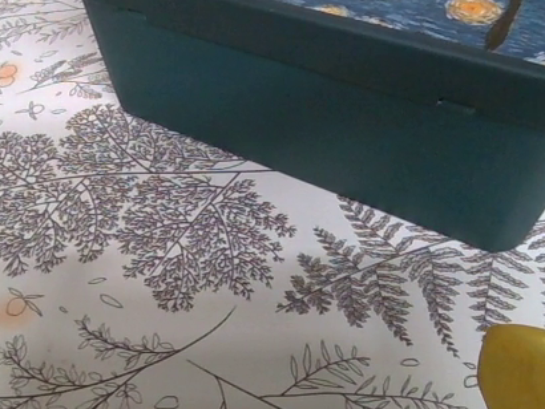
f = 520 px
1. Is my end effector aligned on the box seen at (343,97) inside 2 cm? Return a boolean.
False
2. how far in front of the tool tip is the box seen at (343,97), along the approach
7.6 cm in the pointing direction.
